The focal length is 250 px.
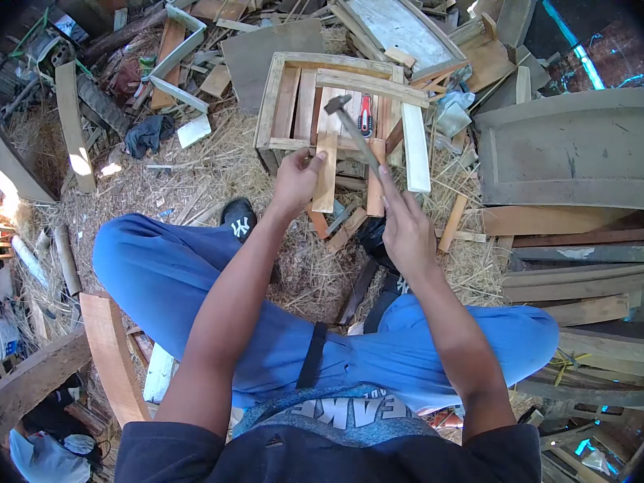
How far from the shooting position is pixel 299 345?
0.397 metres

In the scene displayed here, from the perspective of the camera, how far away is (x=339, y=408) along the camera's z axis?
279 mm

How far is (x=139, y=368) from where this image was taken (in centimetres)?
68.4

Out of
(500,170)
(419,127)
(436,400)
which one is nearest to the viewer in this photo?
(419,127)

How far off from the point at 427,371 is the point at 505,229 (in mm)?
605

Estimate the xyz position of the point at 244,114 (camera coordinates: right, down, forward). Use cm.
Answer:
(-25.5, -41.9, 71.4)

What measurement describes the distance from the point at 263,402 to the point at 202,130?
792 millimetres

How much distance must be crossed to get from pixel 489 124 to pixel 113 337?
3.953ft

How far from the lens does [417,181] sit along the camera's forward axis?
0.257 meters

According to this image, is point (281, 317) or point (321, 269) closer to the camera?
point (281, 317)

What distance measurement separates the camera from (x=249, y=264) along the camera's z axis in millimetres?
328

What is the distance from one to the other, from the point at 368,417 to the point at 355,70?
635 millimetres

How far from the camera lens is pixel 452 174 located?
0.718 metres

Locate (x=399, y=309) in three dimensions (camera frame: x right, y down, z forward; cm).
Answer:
(20.4, 17.8, 61.4)

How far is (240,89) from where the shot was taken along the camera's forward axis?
2.090 ft

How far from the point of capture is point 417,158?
263 millimetres

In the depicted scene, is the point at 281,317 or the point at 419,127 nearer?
the point at 419,127

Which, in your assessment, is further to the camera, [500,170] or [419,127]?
[500,170]

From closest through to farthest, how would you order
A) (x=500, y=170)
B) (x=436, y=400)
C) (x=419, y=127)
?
(x=419, y=127) → (x=436, y=400) → (x=500, y=170)

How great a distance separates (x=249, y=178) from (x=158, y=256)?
0.434 metres

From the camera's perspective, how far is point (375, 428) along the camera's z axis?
0.753ft

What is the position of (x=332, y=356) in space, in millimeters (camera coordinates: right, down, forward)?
(19, 204, 406)

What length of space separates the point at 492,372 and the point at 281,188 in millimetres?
421
